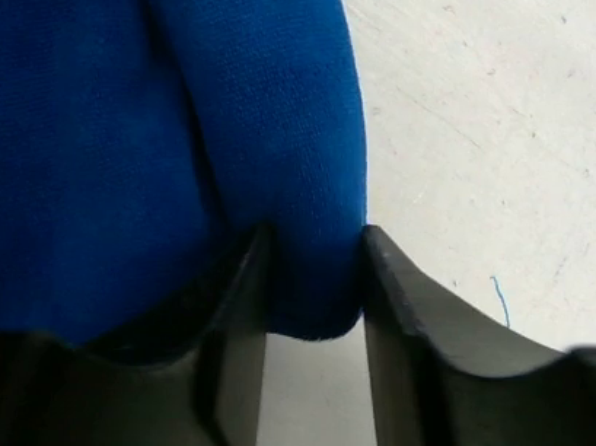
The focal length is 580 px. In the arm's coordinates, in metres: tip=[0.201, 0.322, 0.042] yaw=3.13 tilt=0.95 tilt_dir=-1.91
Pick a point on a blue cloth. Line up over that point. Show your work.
Blue cloth: at (99, 80)
Where the gripper would land: (315, 239)
Error right in the picture ≈ -0.052 m
Error up in the picture ≈ 0.040 m
Picture right, in the arm's axes = (cos(yaw), sin(yaw)) = (cos(3.13), sin(3.13)) = (-1.000, 0.012)
Picture up, in the arm's axes = (-sin(yaw), cos(yaw)) = (-0.012, -1.000)
Move = error right · picture right + error up · picture up = -0.052 · (-1.000, 0.012) + 0.040 · (-0.012, -1.000) = (0.052, -0.041) m
Goal = tip + move = (0.201, 0.322) + (0.052, -0.041) = (0.253, 0.281) m
Distance to move = √(0.052² + (-0.041)²) = 0.066 m
Lined up before moving (within 0.02 m)? 0.066 ≥ 0.02, so no
